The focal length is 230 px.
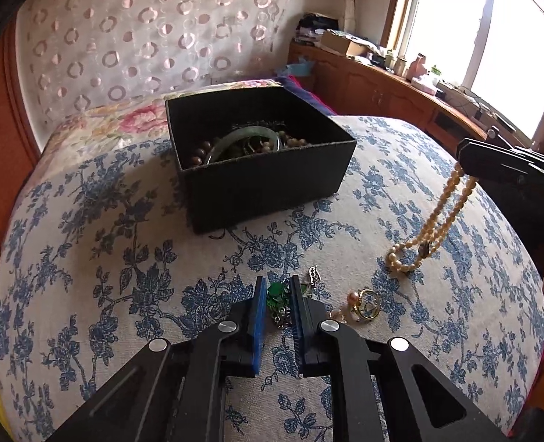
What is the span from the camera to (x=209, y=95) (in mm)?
193

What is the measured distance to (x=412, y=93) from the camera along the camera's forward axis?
969 millimetres

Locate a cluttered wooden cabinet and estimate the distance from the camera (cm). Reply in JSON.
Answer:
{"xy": [388, 82], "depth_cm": 107.8}

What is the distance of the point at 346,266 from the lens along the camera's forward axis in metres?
0.151

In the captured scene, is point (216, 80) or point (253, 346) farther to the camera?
point (216, 80)

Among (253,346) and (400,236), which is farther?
(400,236)

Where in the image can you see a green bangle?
(238, 138)

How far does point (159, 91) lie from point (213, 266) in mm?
2025

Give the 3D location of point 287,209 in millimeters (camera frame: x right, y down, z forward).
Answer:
(13, -10, 180)

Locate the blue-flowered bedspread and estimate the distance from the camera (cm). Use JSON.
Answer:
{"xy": [132, 234], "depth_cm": 14.9}

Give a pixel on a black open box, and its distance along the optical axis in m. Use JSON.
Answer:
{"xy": [263, 182], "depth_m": 0.144}

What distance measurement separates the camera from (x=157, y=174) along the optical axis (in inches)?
7.59

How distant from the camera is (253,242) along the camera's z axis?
0.514 ft

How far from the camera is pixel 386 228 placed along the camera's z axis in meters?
0.179

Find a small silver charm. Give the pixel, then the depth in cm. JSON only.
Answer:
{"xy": [314, 274], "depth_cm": 14.5}

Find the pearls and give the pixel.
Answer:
(432,219)

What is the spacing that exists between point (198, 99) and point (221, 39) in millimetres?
1910

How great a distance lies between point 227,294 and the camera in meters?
0.131

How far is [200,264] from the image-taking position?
0.142 meters

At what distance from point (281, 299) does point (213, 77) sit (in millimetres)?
2119

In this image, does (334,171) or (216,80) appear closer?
(334,171)

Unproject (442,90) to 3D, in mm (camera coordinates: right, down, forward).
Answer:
(1159, -912, 1022)

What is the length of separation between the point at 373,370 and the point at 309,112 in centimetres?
20.4
